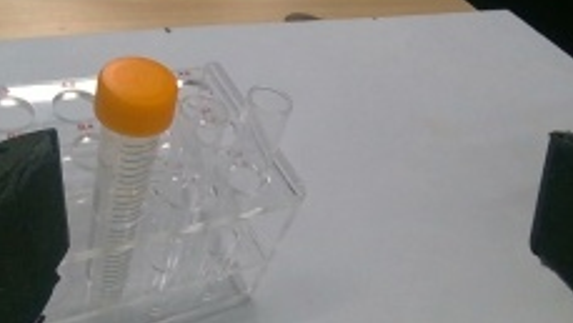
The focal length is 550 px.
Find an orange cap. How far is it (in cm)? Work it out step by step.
Pixel: (138, 81)
Opposite edges: (96, 97), (176, 97)
Size in the image = 176 - 96 = 80 px
True size ≈ 2.0 cm
Depth = focal length * true size / size in the image = 550 * 2.0 / 80 = 13.8 cm
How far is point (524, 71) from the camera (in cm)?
48.4
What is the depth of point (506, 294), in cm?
28.6
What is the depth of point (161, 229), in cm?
17.6
